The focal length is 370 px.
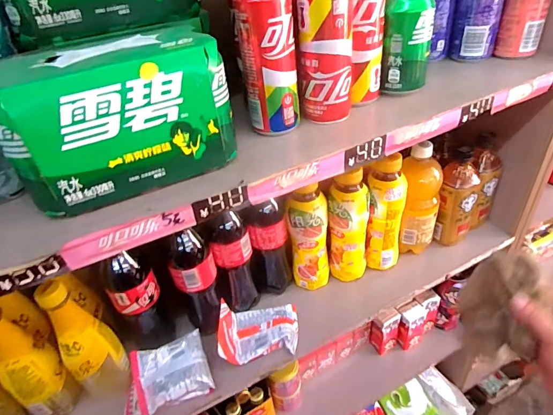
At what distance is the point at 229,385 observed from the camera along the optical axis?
0.525 m

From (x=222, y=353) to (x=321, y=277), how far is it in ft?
0.671

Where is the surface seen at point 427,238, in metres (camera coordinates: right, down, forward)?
(0.267, 0.054, 0.653)

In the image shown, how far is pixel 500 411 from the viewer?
1.342 m

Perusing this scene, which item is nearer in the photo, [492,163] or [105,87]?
[105,87]

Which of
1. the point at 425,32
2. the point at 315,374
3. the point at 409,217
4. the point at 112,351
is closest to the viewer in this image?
the point at 425,32

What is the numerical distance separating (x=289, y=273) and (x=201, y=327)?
166 millimetres

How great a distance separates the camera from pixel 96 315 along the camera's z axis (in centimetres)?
53.1

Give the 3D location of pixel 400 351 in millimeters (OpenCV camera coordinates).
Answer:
(291, 339, 871)

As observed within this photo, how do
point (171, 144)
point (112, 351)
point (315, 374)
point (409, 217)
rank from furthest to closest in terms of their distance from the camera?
point (315, 374)
point (409, 217)
point (112, 351)
point (171, 144)

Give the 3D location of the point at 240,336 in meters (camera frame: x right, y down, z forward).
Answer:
(-0.056, 0.198, 0.568)

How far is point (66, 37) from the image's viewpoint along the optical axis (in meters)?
0.374

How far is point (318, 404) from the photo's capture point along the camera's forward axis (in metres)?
0.788

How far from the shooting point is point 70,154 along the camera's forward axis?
30.0cm

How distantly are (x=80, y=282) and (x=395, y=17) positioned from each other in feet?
1.721

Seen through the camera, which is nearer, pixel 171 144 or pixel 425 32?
pixel 171 144

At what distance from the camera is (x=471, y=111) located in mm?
448

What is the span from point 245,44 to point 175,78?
0.325 feet

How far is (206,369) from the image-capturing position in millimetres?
509

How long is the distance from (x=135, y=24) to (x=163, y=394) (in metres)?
0.448

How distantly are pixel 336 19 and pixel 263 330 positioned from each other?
0.432 meters

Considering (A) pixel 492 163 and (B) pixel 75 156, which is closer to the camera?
(B) pixel 75 156

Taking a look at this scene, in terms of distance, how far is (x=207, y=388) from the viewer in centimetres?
51.1
